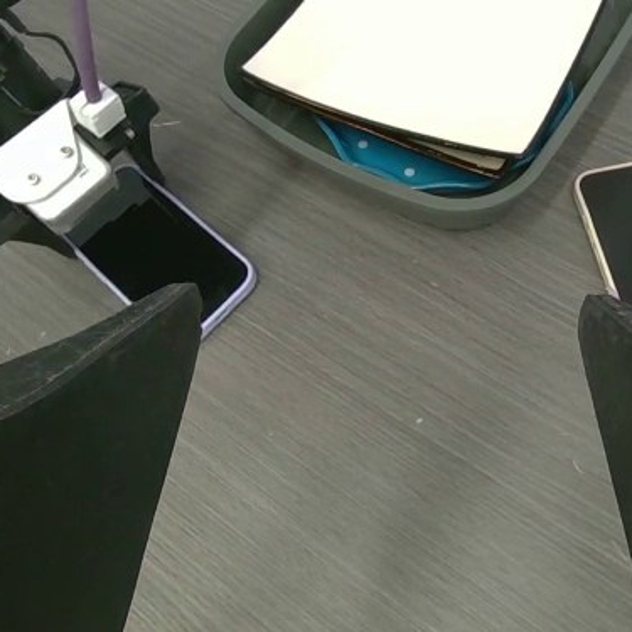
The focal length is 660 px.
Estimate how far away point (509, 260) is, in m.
0.448
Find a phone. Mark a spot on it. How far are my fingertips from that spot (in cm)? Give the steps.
Where the fingertips would meet: pixel (386, 308), depth ≈ 14.9 cm
Phone: pixel (157, 245), depth ≈ 46.0 cm
Ahead = object depth − fingertip depth = 46.0 − 14.9 = 31.1 cm
Right of the fingertips ≈ -16.5 cm
Down from the fingertips ≈ -0.6 cm
Straight-line distance = √(ahead² + right² + down²) = √(31.1² + (-16.5)² + (-0.6)²) = 35.2 cm
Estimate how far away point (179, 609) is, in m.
0.359
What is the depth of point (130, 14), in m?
0.590
